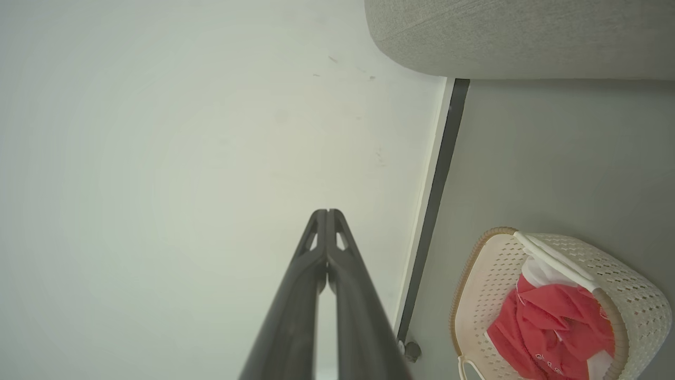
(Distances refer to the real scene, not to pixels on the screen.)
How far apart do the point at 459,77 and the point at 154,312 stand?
0.957 metres

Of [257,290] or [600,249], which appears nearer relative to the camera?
[600,249]

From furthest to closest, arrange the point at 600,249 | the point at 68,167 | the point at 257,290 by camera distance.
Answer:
the point at 257,290, the point at 68,167, the point at 600,249

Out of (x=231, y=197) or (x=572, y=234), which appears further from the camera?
(x=231, y=197)

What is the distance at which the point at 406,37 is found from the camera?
307 millimetres

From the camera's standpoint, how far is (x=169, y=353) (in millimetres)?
835

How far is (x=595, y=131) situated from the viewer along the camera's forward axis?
359 millimetres

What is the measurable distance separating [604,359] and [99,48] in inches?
38.26

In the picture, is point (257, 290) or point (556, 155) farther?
point (257, 290)

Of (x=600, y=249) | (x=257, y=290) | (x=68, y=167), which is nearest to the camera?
(x=600, y=249)

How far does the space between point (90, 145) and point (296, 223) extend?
48.1 centimetres

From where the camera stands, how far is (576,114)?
38.4 cm

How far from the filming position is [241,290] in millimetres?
773

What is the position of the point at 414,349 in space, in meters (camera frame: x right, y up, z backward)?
(0.274, -0.488, -0.906)

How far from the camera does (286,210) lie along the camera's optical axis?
27.04 inches

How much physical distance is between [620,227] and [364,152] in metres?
0.481

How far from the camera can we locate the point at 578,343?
1.134 ft

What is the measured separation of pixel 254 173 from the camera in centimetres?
62.9

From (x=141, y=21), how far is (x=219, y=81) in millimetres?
161

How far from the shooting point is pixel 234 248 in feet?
2.322

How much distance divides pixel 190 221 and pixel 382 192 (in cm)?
50.3

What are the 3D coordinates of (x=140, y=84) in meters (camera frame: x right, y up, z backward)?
(-0.392, 0.253, -0.504)

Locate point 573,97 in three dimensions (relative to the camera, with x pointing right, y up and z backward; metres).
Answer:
(0.367, 0.175, -0.384)
